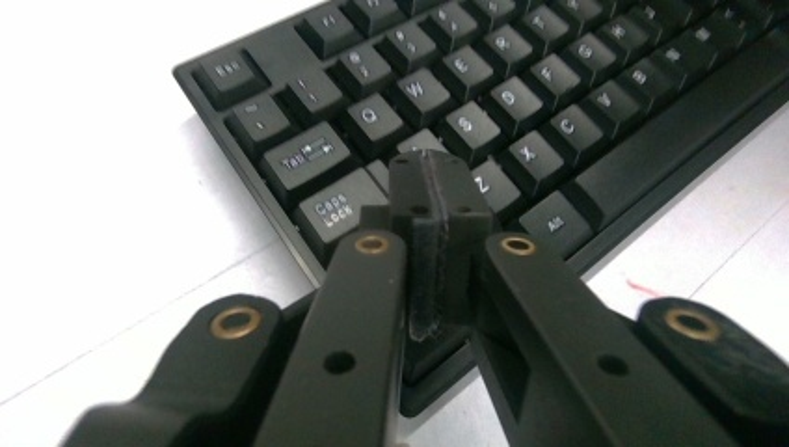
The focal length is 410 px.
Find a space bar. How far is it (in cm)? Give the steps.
Location: (650, 153)
Opposite edges: (670, 108), (701, 145)
Apparent size = √((701 − 670)² + (145 − 108)²) = 48 px
Physical size ≈ 1.6 cm
Depth = focal length × physical size ÷ apparent size = 410 × 1.6 ÷ 48 = 13.7 cm
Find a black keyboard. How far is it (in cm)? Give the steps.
Location: (590, 97)
Opposite edges: (221, 146), (757, 124)
Apparent size = √((757 − 221)² + (146 − 124)²) = 536 px
Physical size ≈ 18.0 cm
Depth = focal length × physical size ÷ apparent size = 410 × 18.0 ÷ 536 = 13.8 cm
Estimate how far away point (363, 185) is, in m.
0.11
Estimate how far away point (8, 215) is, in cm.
12.1
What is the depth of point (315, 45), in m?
0.14
